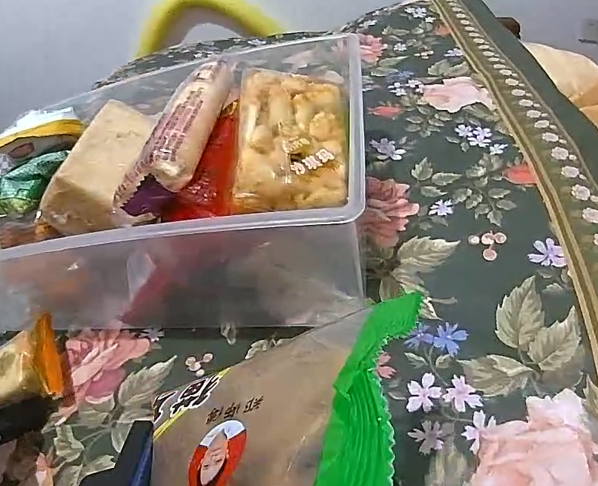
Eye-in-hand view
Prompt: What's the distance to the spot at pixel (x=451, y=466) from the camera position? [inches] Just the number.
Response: 5.5

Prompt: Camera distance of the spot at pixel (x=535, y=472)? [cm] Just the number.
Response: 12.9

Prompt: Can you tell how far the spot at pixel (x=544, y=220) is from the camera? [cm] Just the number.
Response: 20.9

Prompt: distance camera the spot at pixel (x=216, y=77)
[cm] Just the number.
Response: 23.0

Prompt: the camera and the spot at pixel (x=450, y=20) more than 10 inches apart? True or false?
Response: True

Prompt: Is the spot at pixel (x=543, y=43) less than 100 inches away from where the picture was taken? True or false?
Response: True

